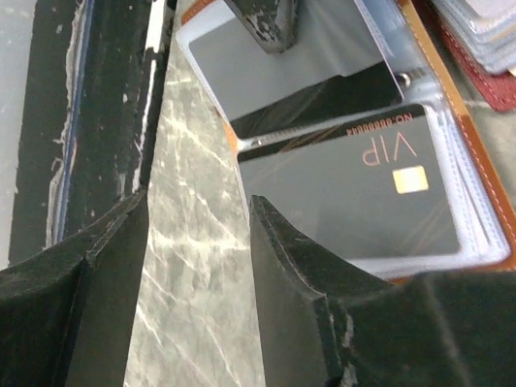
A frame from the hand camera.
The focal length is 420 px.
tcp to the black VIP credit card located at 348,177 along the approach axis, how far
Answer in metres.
Still 0.016 m.
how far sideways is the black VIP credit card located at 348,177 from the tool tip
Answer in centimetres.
Probably 5.9 cm to the right.
